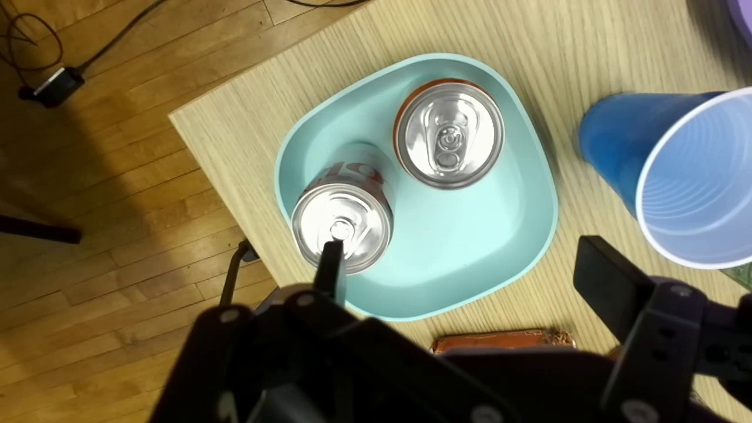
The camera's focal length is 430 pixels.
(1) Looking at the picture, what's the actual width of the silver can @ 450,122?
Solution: roughly 5.4 centimeters
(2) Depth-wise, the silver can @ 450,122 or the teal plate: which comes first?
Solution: the silver can
